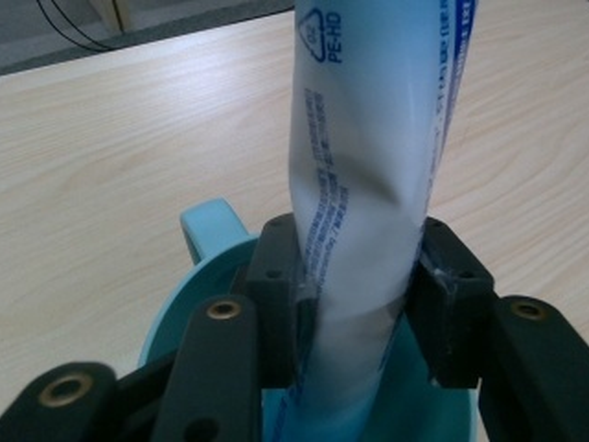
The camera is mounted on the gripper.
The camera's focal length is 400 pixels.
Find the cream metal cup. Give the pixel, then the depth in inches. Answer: not in this picture
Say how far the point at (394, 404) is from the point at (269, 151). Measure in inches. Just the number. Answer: 7.5
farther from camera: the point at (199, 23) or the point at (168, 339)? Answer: point at (199, 23)
